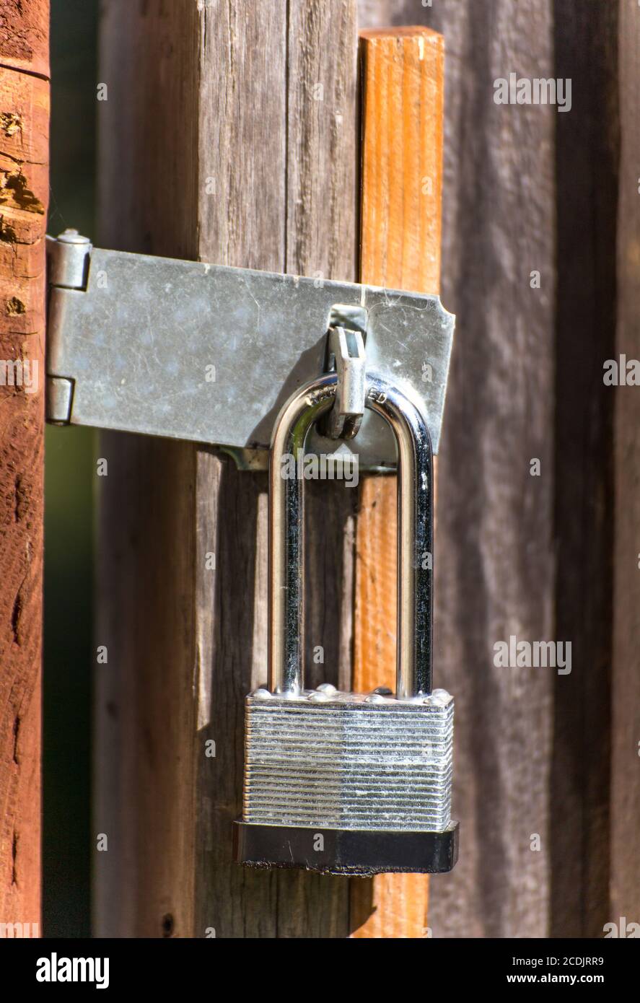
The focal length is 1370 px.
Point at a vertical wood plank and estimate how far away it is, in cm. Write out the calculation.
Location: (393, 267)
Opposite edges: (379, 934), (408, 28)
Size in pixels = √((408 − 379)² + (934 − 28)²) = 906 px
Physical size ≈ 20.8 cm
Depth = focal length × physical size / size in pixels = 1370 × 20.8 / 906 = 31.5 cm
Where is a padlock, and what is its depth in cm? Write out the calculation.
Location: (331, 734)
Opposite edges: (347, 871), (367, 373)
Size in pixels = √((367 − 347)² + (871 − 373)²) = 498 px
Physical size ≈ 10.4 cm
Depth = focal length × physical size / size in pixels = 1370 × 10.4 / 498 = 28.6 cm
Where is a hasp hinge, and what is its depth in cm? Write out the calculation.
Location: (226, 348)
Opposite edges: (49, 333), (446, 369)
Size in pixels = √((446 − 49)² + (369 − 333)²) = 399 px
Physical size ≈ 8.7 cm
Depth = focal length × physical size / size in pixels = 1370 × 8.7 / 399 = 29.9 cm
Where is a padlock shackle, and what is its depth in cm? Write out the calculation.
Location: (408, 535)
Opposite edges: (368, 373), (398, 698)
Size in pixels = √((398 − 368)² + (698 − 373)²) = 326 px
Physical size ≈ 6.9 cm
Depth = focal length × physical size / size in pixels = 1370 × 6.9 / 326 = 29.0 cm
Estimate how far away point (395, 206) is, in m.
0.316
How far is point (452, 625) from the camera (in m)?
0.346
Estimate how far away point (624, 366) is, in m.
0.353
